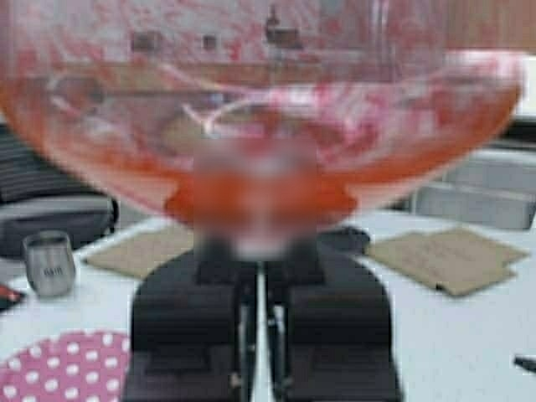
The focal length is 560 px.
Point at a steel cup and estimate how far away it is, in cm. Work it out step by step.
Location: (48, 263)
Edge pixels: (25, 268), (73, 259)
Size in the image = sqrt((73 - 25)^2 + (268 - 259)^2) = 49 px
Real size: about 8.1 cm
Distance = focal length * real size / size in the image = 560 * 8.1 / 49 = 92.6 cm
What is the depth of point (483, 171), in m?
1.785
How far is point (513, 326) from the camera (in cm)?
87.4
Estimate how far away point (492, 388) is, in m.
0.733
